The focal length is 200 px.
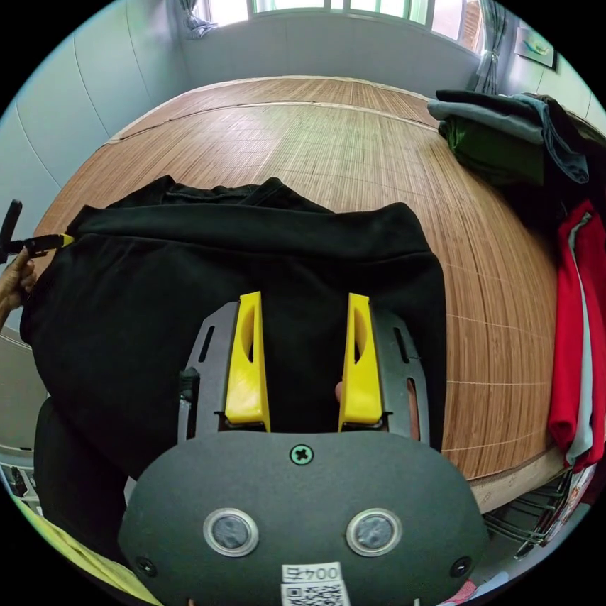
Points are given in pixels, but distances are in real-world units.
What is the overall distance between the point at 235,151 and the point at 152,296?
0.29 metres

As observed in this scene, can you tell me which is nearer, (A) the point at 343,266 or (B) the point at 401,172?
(A) the point at 343,266

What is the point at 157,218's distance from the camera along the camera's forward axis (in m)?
0.21

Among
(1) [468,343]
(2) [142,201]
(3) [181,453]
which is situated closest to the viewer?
(3) [181,453]

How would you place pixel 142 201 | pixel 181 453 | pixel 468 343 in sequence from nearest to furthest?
pixel 181 453
pixel 468 343
pixel 142 201

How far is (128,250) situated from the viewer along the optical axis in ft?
0.63

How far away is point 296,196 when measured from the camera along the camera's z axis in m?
0.23

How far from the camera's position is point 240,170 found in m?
0.26

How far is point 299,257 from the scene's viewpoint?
0.18 m

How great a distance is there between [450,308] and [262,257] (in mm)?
199

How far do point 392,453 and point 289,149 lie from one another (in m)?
0.40

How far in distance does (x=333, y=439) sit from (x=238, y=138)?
0.48 meters

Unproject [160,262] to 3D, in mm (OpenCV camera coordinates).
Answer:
(-162, -46, 187)

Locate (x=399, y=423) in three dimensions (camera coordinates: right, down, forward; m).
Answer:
(0.036, 0.045, 0.061)

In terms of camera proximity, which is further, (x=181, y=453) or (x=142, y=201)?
(x=142, y=201)

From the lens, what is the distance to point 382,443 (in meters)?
0.05

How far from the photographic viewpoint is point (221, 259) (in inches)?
7.42

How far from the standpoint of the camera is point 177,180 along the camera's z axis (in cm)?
26.3

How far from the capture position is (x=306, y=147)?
0.29 m

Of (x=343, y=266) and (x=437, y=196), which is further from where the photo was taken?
(x=437, y=196)

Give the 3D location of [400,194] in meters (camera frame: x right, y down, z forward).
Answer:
(0.139, -0.155, 0.238)

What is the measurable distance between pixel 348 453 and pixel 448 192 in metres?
0.38

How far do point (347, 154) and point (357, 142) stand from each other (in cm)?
6.2
